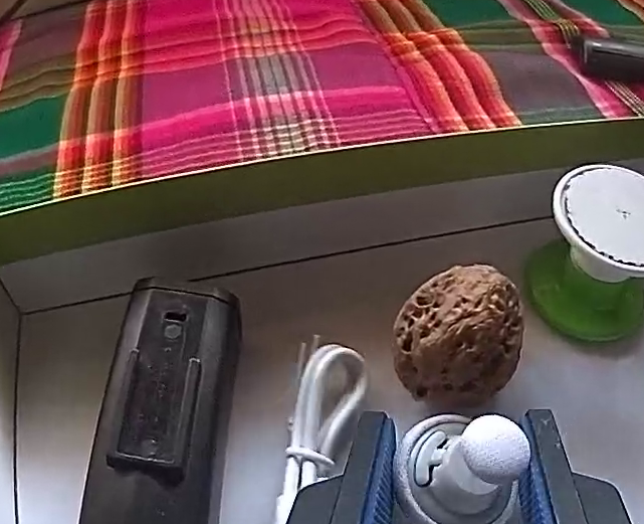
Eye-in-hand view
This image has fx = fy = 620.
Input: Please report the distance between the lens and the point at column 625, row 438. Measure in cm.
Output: 12.6 cm.
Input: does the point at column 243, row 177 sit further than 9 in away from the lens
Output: Nope.
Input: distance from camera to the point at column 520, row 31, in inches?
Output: 9.6 in.
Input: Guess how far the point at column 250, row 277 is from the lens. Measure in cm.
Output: 15.7 cm.
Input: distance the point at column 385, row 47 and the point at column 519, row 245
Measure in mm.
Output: 114 mm.
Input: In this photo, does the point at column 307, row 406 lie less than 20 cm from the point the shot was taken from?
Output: Yep.
